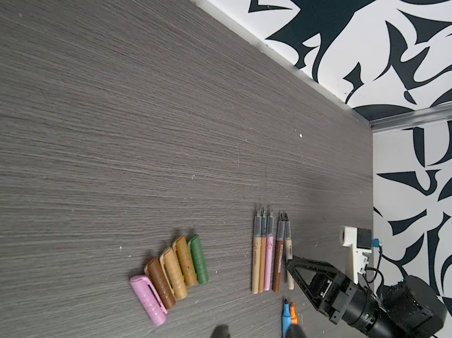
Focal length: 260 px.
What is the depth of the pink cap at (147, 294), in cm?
28.9
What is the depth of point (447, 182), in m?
0.728
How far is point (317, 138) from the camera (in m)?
0.571
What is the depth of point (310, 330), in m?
0.520
